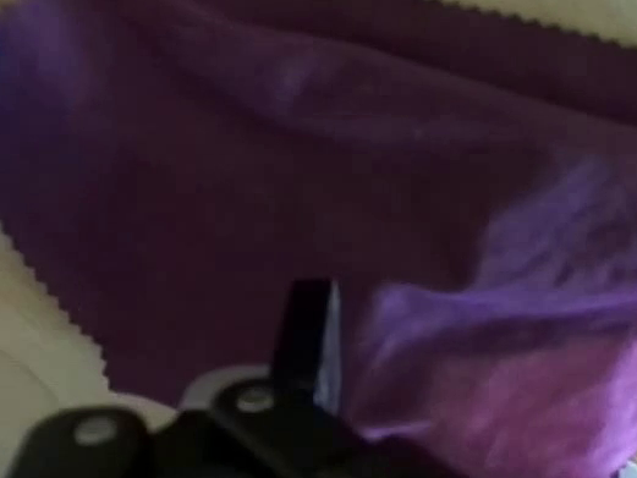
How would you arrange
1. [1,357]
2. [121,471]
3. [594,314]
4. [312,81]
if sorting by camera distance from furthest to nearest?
[1,357]
[594,314]
[312,81]
[121,471]

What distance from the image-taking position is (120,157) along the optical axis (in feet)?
0.627

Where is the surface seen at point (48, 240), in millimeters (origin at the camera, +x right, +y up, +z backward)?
(-59, 0, -207)

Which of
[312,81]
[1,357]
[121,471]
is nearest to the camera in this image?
[121,471]

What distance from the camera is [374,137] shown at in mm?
175

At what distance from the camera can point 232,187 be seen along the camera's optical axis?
0.190m

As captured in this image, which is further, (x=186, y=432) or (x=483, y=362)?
(x=483, y=362)

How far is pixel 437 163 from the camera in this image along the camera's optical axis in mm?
176

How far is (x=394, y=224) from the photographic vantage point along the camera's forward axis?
0.608ft

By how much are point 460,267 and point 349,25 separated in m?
0.053

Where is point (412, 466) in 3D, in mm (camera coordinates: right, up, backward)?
(10, -24, -95)

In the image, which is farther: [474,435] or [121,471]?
[474,435]

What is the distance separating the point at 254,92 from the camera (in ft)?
0.571

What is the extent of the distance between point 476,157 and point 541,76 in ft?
0.065

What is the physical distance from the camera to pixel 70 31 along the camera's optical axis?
7.05 inches

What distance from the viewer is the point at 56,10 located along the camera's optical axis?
178 millimetres

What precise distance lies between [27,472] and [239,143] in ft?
0.305

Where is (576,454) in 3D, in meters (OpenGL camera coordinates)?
(0.059, -0.049, -0.201)

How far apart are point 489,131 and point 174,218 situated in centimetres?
7.1

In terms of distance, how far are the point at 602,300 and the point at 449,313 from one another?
0.033 m

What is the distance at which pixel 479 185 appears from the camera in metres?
0.175

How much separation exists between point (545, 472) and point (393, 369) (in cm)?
4.4

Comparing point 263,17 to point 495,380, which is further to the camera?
point 495,380
